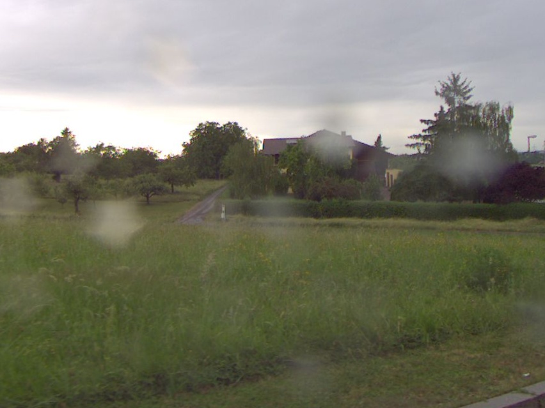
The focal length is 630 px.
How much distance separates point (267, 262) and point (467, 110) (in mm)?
62119

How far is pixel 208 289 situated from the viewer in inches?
226

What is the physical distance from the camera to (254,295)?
611 cm

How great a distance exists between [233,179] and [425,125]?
21.0 m

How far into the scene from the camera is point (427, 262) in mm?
9557

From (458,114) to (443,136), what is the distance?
9.59 feet

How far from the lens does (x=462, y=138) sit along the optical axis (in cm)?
6757

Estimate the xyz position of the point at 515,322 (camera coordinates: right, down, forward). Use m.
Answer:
(2.39, 1.13, 6.77)

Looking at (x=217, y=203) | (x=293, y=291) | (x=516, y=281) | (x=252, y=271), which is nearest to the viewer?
(x=293, y=291)

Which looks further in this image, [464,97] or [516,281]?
[464,97]

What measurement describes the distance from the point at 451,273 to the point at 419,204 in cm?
5672

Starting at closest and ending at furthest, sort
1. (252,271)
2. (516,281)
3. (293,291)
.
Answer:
(293,291), (252,271), (516,281)

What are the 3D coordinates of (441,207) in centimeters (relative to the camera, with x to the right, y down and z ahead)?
(1596, 34, 6388)

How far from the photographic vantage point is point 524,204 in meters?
63.2

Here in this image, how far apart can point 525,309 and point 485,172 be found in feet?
201

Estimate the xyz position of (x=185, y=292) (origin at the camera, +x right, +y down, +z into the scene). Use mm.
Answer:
(-886, 857, 6273)

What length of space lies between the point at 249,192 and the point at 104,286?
74001 millimetres

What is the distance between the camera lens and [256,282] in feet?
22.4

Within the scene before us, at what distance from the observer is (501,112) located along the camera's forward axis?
73.6 meters

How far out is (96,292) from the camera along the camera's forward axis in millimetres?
5307

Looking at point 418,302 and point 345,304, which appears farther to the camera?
point 418,302

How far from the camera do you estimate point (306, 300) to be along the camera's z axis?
239 inches
